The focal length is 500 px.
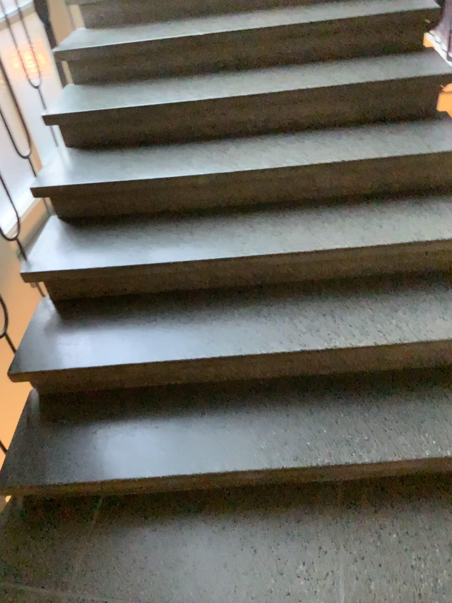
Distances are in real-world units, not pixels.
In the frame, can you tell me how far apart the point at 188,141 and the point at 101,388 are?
1053mm

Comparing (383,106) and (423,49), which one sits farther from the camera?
(423,49)

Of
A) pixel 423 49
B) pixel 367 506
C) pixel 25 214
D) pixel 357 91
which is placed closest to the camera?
pixel 367 506

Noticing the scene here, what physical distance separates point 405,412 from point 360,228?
0.62m

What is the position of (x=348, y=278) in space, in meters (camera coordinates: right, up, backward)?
(0.43, 0.06, -1.77)

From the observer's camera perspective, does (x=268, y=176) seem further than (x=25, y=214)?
No

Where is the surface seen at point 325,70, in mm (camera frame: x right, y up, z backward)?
(405, 909, -2043)

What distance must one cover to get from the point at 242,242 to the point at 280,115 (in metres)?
0.61

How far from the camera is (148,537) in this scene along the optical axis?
1.44m

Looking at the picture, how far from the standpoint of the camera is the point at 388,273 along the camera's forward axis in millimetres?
1759

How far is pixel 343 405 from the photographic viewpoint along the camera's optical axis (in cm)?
155

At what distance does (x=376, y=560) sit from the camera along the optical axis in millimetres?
1325

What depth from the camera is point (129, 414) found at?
1.62m

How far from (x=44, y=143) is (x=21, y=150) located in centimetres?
30

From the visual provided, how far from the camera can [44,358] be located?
1.65m

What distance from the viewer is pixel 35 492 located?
148 cm

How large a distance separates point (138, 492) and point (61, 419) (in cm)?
36

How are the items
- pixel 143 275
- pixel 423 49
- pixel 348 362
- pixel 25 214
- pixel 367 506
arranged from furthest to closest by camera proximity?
1. pixel 25 214
2. pixel 423 49
3. pixel 143 275
4. pixel 348 362
5. pixel 367 506

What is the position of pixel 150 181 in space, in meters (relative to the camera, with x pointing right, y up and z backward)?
(-0.28, 0.42, -1.87)

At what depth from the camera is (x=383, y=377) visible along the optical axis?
163 cm

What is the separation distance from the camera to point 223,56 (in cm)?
216

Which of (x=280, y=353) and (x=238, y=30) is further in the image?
(x=238, y=30)

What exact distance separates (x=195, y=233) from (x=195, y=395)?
578 mm
